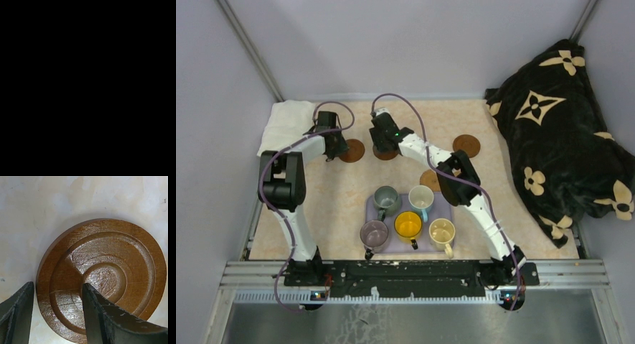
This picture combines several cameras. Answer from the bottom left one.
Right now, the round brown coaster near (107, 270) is 4.2 centimetres from the gripper tips.
